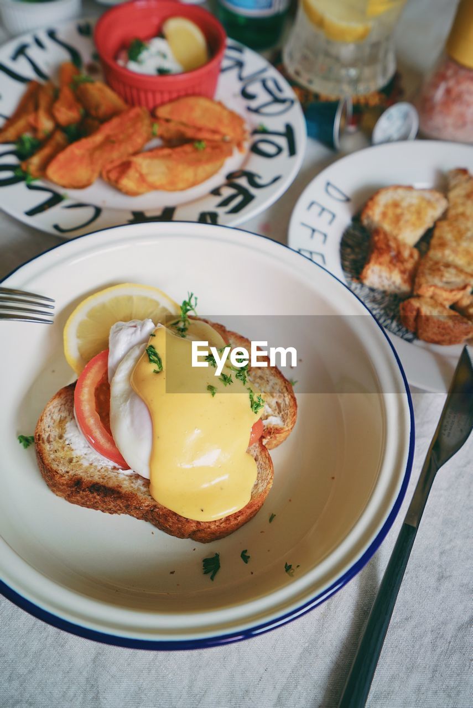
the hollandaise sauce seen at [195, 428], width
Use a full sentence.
The span of the hollandaise sauce seen at [195, 428] from edge to edge is 4.5 centimetres.
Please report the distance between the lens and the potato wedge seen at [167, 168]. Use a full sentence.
The estimated depth of the potato wedge seen at [167, 168] from the camera is 40.4 centimetres.
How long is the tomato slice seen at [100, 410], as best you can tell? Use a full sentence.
The longest side of the tomato slice seen at [100, 410] is approximately 8.3 centimetres.
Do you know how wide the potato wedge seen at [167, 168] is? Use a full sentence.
The physical width of the potato wedge seen at [167, 168] comes out to 2.5 centimetres.
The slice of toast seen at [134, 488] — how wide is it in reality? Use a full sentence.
The physical width of the slice of toast seen at [134, 488] comes out to 9.7 centimetres.
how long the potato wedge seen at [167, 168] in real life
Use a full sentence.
The overall length of the potato wedge seen at [167, 168] works out to 7.6 centimetres.
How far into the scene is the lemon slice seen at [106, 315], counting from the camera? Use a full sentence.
Relative to the camera, the lemon slice seen at [106, 315] sits at a depth of 33.6 centimetres.
